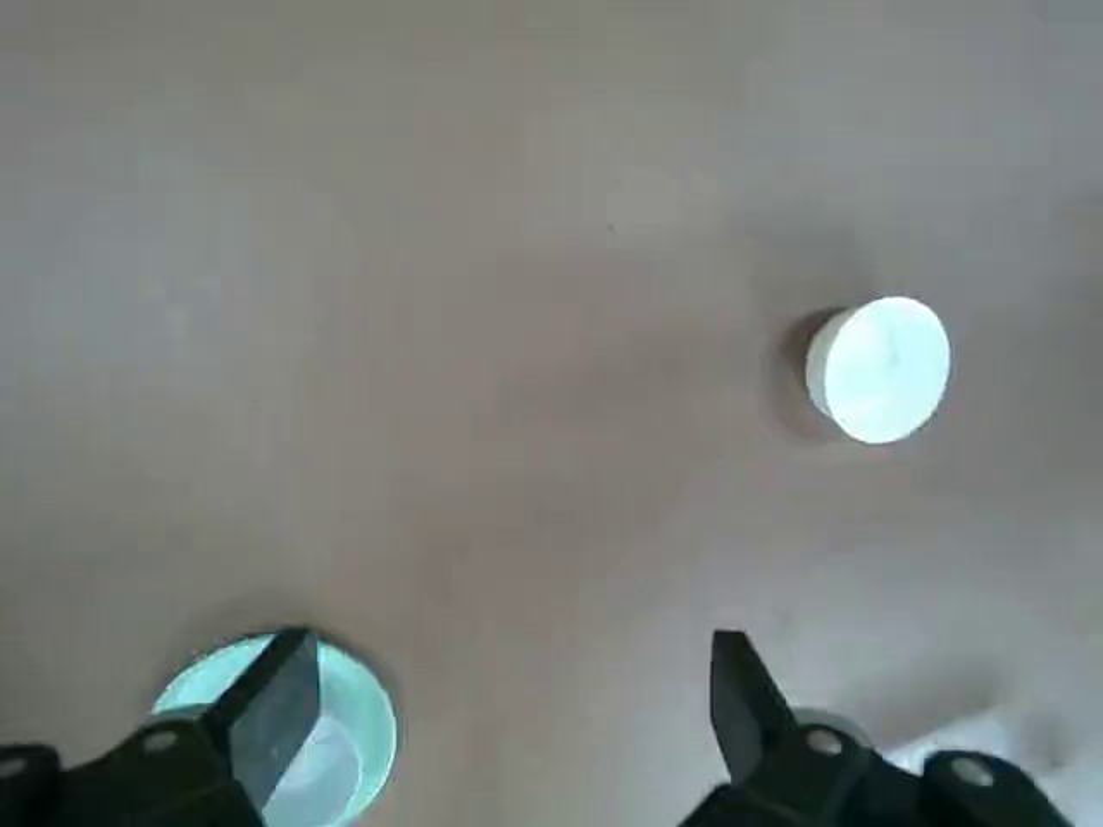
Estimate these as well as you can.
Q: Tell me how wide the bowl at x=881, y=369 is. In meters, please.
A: ~0.119 meters.
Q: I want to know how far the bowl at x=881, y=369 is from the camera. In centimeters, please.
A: ~57.2 centimeters.
